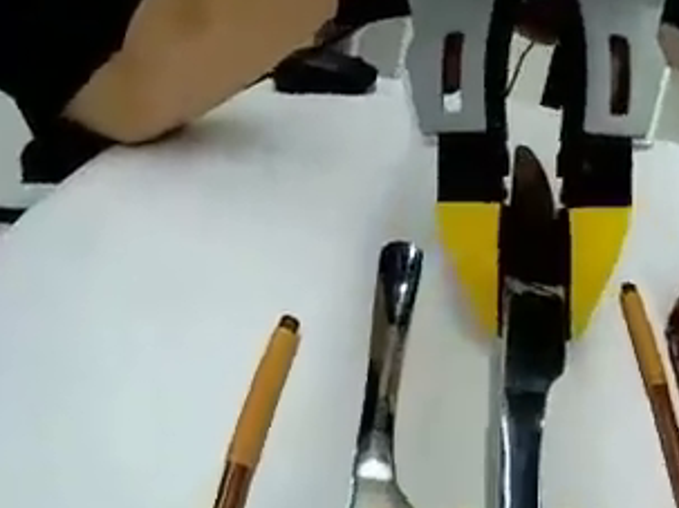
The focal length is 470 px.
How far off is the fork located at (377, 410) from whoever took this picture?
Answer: 147 mm
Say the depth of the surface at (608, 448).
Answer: 129 mm
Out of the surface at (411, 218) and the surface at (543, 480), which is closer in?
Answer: the surface at (543, 480)
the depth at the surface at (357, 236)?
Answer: 232 mm
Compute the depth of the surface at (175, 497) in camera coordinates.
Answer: 124 mm
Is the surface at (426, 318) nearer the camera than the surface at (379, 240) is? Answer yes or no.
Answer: yes
